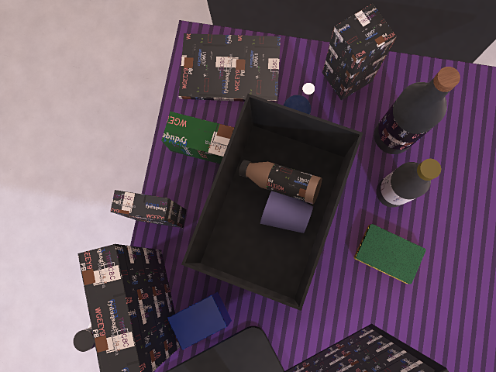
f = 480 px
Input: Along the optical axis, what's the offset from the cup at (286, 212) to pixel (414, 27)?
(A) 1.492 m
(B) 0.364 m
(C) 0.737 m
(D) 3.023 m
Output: (B)
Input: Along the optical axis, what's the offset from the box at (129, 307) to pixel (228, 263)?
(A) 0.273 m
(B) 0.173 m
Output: (A)
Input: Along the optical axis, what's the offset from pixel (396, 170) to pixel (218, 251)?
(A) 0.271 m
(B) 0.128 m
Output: (B)
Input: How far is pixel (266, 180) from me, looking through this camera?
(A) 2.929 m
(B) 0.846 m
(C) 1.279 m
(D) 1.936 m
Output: (B)
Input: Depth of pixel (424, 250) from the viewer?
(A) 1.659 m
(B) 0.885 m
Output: (B)
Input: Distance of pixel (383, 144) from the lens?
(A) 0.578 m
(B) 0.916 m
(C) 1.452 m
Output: (B)
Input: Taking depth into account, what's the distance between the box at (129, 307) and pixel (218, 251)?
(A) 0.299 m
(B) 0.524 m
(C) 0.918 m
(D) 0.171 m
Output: (A)
